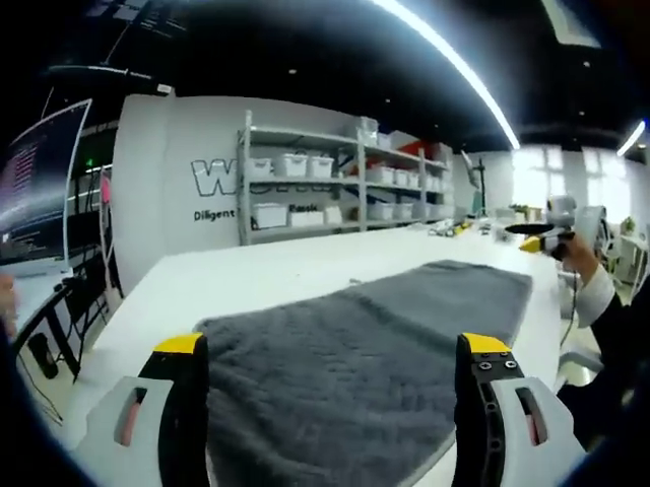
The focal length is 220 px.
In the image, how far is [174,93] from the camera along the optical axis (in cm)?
168.7

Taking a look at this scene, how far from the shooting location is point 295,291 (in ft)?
1.493

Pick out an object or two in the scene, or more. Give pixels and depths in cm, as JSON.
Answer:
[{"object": "white counter", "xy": [244, 279], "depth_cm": 53.5}]

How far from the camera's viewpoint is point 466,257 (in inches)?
26.02

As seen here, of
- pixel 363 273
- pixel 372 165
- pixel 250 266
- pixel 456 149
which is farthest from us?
pixel 456 149

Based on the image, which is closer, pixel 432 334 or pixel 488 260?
pixel 432 334

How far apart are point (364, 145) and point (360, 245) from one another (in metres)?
2.252

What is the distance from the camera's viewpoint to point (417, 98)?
9.032 ft

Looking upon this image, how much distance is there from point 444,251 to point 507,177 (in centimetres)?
578.7

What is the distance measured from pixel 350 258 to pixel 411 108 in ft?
11.847

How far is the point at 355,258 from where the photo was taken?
73.7cm

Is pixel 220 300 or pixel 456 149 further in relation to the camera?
pixel 456 149

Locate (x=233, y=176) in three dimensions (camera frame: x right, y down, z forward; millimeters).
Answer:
(-1217, -838, 2457)

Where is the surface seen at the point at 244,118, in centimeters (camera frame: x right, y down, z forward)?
(-114.5, -167.3, 240.4)

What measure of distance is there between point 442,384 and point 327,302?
24.7 cm

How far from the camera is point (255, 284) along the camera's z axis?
0.501 meters

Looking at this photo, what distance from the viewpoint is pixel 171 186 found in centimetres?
201.2

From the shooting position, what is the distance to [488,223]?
137.0cm
